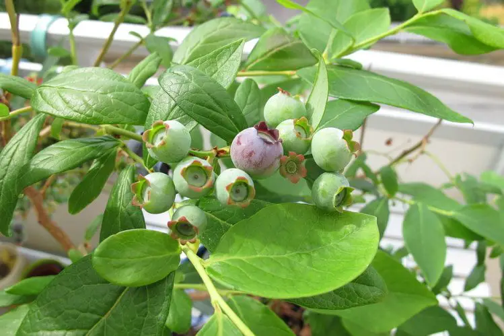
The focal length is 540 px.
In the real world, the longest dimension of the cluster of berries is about 2 inches.
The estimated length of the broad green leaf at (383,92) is 2 inches.
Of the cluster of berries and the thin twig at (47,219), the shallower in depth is the cluster of berries.
